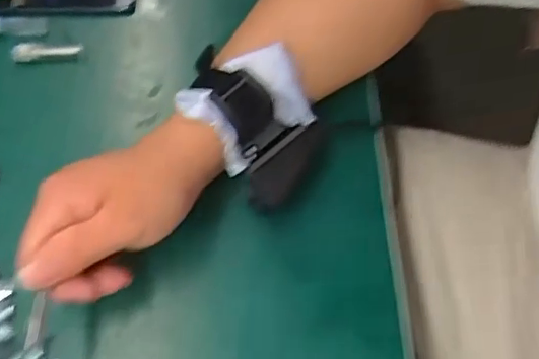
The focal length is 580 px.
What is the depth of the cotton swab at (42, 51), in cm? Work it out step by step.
Endpoints: (11, 51), (82, 51)
Actual span ≈ 5.7 cm
Span in the image = 82 - 11 = 71 px
Depth = focal length · actual span / span in the image = 580 · 5.7 / 71 = 46.6 cm
